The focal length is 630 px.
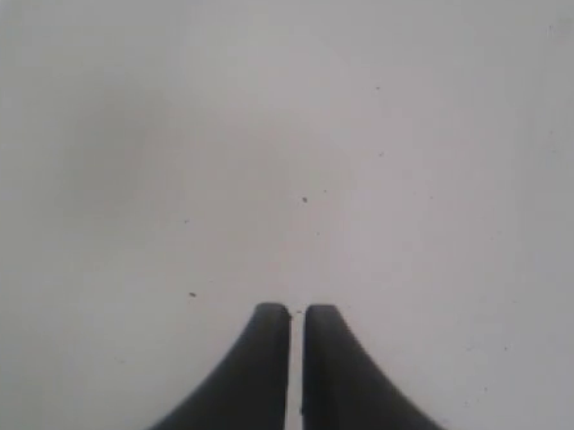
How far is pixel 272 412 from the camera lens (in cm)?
7.8

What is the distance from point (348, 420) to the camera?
0.08m

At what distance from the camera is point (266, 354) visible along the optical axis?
0.10 meters

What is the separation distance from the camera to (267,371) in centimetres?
9.1

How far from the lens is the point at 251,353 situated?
94mm

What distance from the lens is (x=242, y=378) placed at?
3.40 inches
